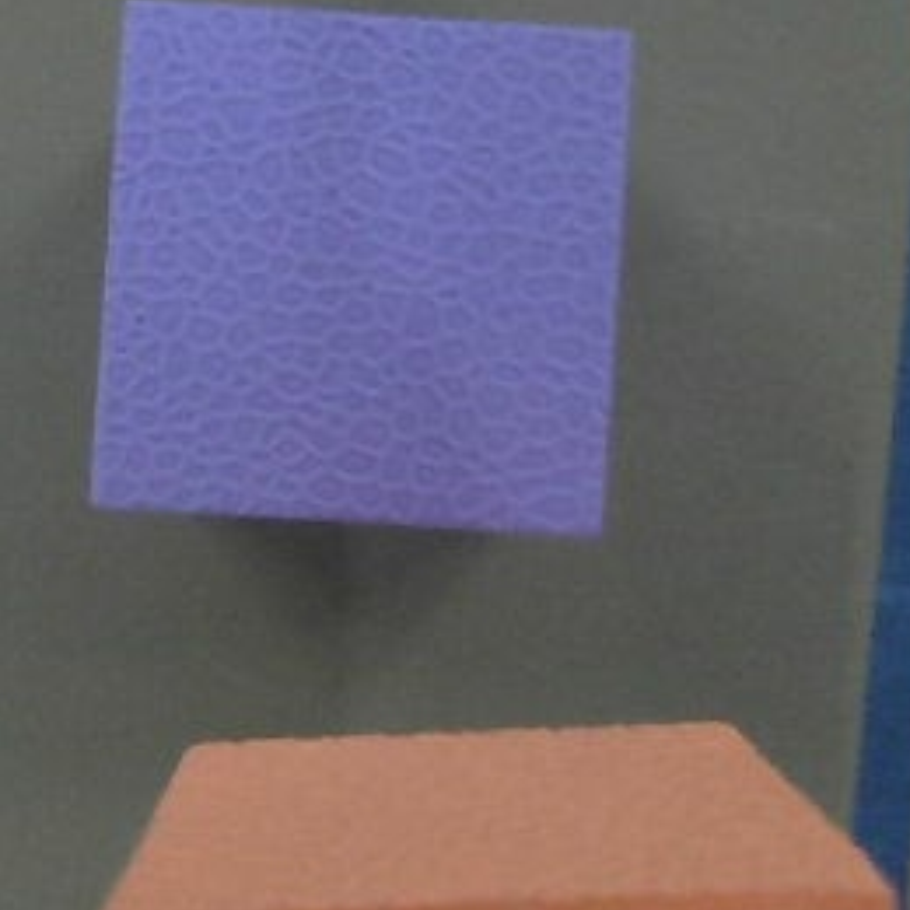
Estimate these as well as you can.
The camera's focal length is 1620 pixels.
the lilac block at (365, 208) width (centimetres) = 5.9
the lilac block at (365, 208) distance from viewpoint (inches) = 7.5
